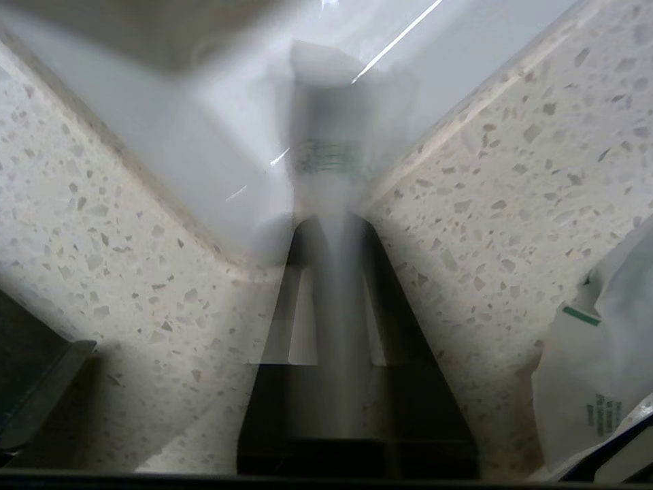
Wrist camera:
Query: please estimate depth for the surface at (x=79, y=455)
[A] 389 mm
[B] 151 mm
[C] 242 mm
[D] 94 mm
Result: [B]
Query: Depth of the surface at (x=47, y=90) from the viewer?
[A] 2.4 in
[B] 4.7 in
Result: [B]
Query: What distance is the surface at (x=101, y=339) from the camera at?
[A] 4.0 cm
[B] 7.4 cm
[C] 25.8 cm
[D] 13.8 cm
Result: [D]
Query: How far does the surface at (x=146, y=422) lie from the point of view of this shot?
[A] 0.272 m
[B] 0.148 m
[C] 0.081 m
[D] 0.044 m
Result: [B]
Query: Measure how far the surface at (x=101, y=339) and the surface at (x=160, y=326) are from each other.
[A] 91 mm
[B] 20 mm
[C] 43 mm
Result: [B]
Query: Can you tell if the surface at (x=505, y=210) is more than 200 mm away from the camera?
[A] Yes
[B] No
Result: [B]
